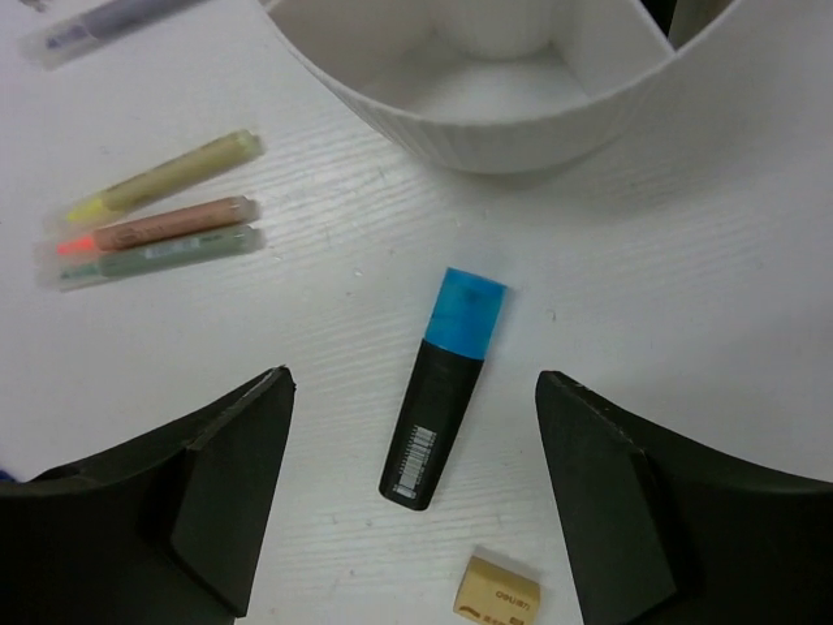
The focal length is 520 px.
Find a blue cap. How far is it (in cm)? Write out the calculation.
Pixel: (464, 318)
Endpoints: (452, 352), (478, 276)
Size in the image = √((478 − 452)² + (352 − 276)²) = 80 px
Physical size ≈ 3.3 cm
Depth = focal length × physical size ÷ size in the image = 520 × 3.3 ÷ 80 = 21.4 cm
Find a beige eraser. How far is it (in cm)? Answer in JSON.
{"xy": [492, 595], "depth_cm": 21.5}
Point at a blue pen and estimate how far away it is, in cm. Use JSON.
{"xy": [82, 33], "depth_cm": 25.0}
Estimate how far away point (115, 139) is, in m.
0.253
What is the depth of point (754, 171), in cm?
19.6
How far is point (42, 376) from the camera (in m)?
0.271
